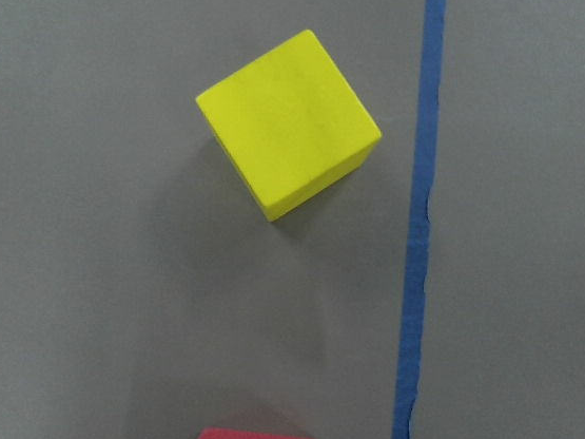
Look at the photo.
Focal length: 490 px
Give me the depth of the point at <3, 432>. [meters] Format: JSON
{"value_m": 0.215}

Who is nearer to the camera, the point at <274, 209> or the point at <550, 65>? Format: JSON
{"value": "point at <274, 209>"}

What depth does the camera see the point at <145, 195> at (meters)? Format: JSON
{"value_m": 0.226}

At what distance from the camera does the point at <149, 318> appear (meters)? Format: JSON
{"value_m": 0.220}

